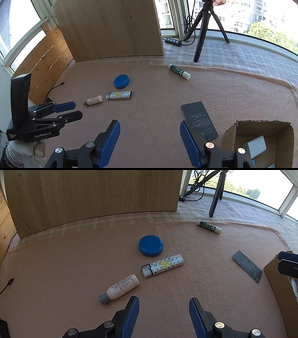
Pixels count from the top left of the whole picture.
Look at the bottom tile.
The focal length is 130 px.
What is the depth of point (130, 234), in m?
0.28
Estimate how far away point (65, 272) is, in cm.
20.5
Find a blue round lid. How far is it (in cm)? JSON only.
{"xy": [151, 245], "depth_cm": 25.6}
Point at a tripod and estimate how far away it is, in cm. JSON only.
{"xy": [216, 195], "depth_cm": 34.1}
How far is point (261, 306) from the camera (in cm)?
22.7
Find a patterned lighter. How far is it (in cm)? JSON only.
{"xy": [163, 265], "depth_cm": 23.6}
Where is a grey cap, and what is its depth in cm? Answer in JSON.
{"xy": [104, 298], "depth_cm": 18.1}
